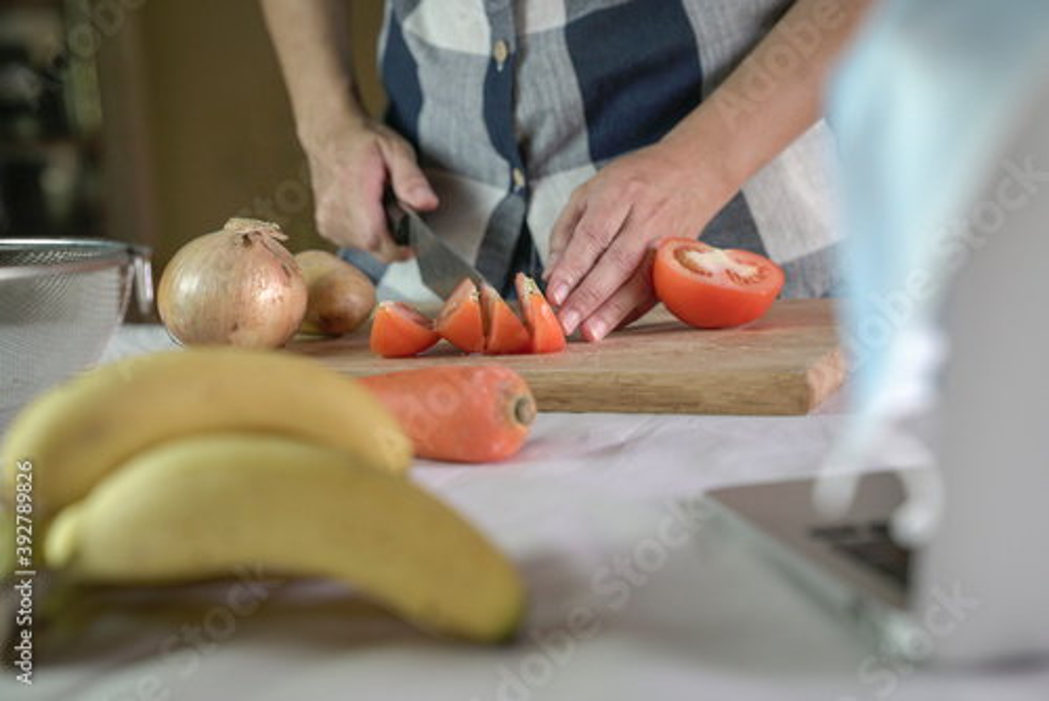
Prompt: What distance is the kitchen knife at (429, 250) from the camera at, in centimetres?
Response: 108.1cm

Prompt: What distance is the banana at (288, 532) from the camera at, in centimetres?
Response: 55.8cm

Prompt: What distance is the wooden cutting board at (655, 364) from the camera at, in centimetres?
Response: 85.9cm

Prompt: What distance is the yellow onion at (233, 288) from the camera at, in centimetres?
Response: 91.7cm

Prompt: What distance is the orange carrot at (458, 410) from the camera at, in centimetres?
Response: 71.6cm

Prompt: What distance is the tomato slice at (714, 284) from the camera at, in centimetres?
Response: 95.8cm

